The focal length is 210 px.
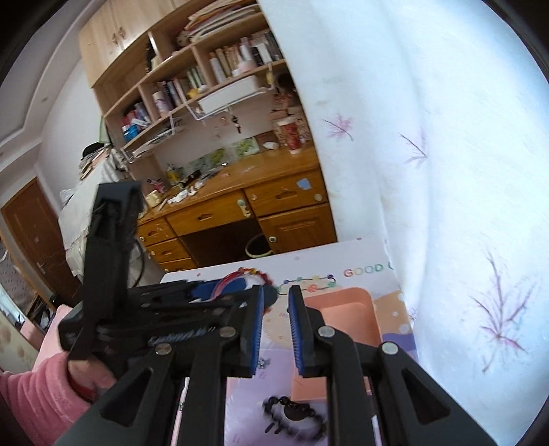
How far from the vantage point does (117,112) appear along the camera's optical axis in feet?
3.102

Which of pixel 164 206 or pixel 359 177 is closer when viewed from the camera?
pixel 359 177

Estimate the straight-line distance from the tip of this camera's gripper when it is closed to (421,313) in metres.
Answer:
0.192

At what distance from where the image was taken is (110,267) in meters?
0.094

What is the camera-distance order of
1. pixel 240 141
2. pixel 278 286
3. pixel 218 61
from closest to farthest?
pixel 278 286
pixel 218 61
pixel 240 141

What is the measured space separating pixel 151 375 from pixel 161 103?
1309 mm

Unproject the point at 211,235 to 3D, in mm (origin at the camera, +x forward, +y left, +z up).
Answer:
(1313, 416, 5)

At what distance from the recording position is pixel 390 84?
0.161 meters

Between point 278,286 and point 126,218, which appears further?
point 278,286

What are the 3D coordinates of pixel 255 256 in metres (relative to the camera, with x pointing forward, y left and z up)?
(1.245, 0.120, -0.118)

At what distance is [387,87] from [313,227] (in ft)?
2.587

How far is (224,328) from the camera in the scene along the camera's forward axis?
0.251 feet

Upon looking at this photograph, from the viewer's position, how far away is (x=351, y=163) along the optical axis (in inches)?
16.21

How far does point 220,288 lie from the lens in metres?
0.185

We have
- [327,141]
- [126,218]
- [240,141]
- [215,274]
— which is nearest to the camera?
[126,218]

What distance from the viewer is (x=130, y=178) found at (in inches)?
46.05

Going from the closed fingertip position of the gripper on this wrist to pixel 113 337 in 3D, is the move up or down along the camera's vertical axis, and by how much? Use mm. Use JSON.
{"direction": "down", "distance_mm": 21}

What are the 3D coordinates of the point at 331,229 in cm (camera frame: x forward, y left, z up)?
(93.4, -25.5, 3.2)

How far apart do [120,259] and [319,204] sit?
83.0 centimetres

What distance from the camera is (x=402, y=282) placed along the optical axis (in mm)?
323

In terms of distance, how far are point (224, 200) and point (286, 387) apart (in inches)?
31.08

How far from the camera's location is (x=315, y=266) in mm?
459

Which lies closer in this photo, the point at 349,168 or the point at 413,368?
the point at 413,368

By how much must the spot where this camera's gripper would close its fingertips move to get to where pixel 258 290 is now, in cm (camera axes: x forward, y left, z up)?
(-1.7, 1.1, 0.7)

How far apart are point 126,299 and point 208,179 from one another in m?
1.105

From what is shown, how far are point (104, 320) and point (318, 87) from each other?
458 mm

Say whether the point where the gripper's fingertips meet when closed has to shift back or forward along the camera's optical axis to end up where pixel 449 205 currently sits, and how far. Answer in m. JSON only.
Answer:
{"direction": "forward", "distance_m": 0.048}
